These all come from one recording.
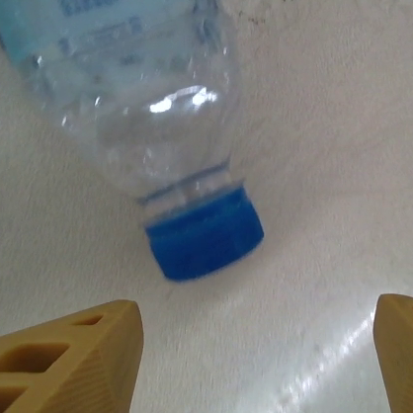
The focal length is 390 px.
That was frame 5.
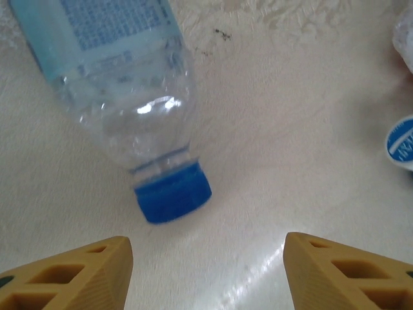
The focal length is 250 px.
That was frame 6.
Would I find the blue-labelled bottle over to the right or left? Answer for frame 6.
left
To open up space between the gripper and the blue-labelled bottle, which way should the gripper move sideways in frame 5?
right
